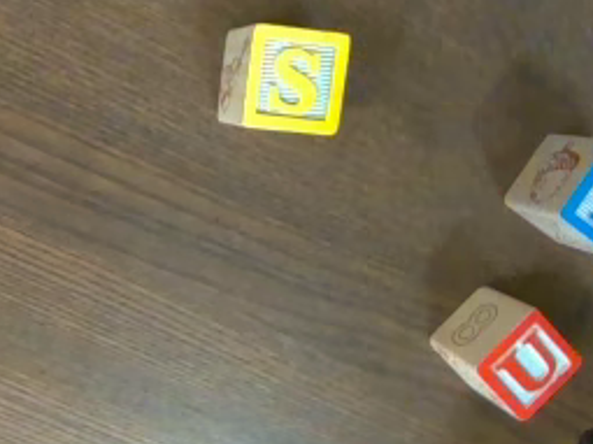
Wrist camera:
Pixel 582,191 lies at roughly 27.0cm from the camera.
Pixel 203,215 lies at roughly 25.9cm from the camera.
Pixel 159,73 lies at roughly 24.5cm from the camera.
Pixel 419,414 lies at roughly 30.2cm from the camera.
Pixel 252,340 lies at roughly 27.3cm from the camera.
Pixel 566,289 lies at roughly 31.3cm from the camera.
